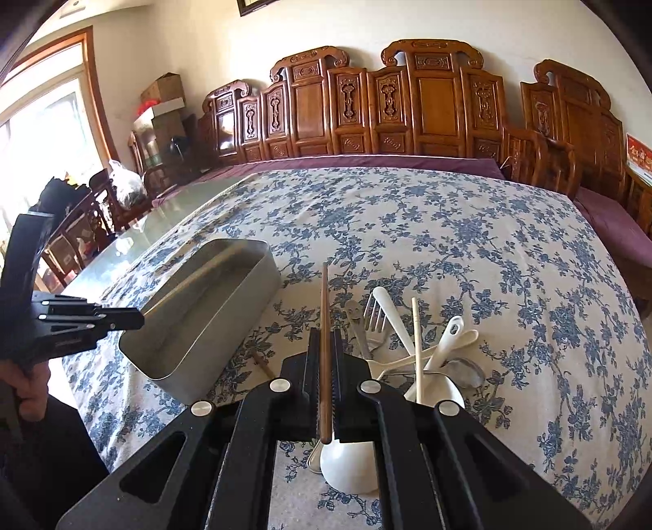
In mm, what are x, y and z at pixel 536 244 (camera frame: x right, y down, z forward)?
(334, -49, 290)

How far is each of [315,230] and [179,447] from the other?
0.38 metres

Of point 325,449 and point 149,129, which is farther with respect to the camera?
point 149,129

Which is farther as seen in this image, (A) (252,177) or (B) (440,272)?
(A) (252,177)

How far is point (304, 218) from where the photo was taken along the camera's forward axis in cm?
45.1

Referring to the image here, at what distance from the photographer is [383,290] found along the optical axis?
0.25 meters

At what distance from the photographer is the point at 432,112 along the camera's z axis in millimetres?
947

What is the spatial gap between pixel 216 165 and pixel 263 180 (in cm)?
132.9

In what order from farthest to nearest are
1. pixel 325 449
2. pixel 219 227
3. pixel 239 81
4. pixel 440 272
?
pixel 239 81
pixel 219 227
pixel 440 272
pixel 325 449

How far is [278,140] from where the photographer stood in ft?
4.57

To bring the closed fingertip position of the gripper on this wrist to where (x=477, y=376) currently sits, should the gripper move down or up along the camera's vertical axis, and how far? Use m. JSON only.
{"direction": "down", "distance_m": 0.051}

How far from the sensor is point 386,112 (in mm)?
1051

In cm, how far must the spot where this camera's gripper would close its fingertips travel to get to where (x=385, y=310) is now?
11.9

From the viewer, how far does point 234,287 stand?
32.9 cm

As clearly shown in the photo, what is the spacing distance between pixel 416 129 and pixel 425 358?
1199mm

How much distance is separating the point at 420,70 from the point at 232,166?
135.5 centimetres

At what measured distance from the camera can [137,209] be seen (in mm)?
1440

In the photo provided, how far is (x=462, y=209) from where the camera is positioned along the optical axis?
39.5cm

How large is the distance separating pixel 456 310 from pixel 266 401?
9.13 inches

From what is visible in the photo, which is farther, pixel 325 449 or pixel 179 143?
pixel 179 143

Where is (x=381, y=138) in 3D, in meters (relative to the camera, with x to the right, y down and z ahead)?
(0.293, -0.702, 1.131)

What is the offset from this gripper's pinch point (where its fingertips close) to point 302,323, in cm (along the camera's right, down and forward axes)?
(-2.4, 1.5, 13.7)

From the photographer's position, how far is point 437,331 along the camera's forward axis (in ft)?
0.74

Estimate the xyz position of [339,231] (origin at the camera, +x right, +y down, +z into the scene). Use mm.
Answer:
(23, -67, 384)

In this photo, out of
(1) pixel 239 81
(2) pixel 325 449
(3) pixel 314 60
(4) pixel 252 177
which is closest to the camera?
(2) pixel 325 449

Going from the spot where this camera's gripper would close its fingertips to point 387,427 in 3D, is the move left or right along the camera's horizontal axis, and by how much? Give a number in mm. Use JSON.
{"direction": "right", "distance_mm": 16}

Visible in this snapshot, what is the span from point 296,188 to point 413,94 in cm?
90.9
